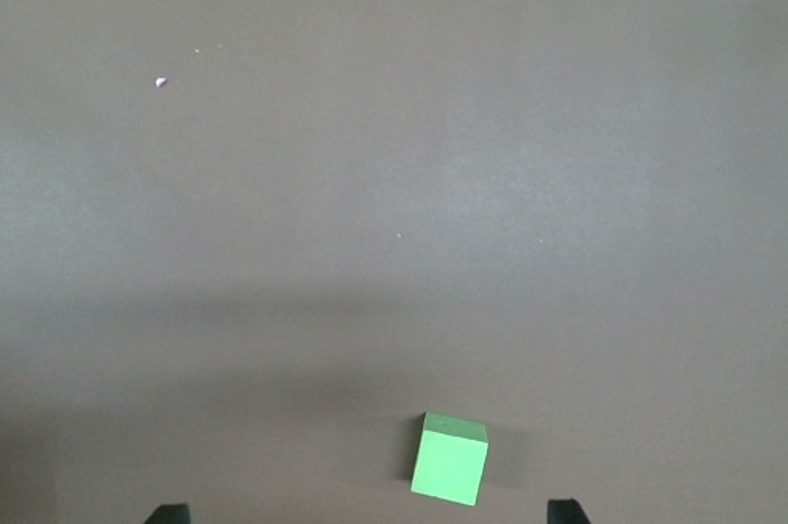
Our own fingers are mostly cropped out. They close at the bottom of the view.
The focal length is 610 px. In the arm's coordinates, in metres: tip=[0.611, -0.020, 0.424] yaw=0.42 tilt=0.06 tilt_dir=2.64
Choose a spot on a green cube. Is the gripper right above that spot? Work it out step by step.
Green cube: at (454, 443)
Going straight down, the gripper lands at: (412, 321)
Offset right in the picture ~ 0.037 m
Offset up in the picture ~ -0.105 m
Picture right, in the arm's axes = (cos(yaw), sin(yaw)) = (cos(0.42), sin(0.42)) = (0.913, 0.408)
Picture up, in the arm's axes = (-sin(yaw), cos(yaw)) = (-0.408, 0.913)
Move = offset right * picture right + offset up * picture up = 0.037 * (0.913, 0.408) + (-0.105) * (-0.408, 0.913) = (0.077, -0.081) m
New position = tip + move = (0.611, -0.020) + (0.077, -0.081) = (0.688, -0.101) m
Distance to move = sqrt(0.077**2 + (-0.081)**2) = 0.112 m
Lined up (within 0.02 m)? 0.112 >= 0.02, so no
